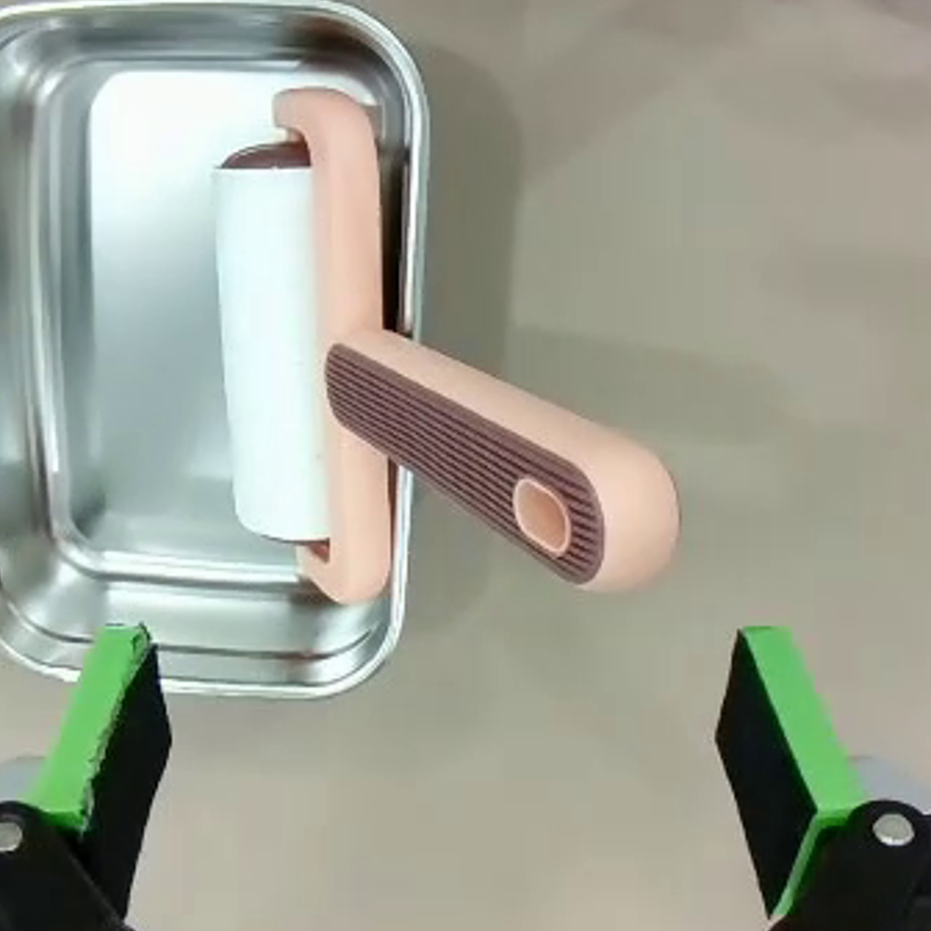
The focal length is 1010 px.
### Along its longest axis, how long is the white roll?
9.7 cm

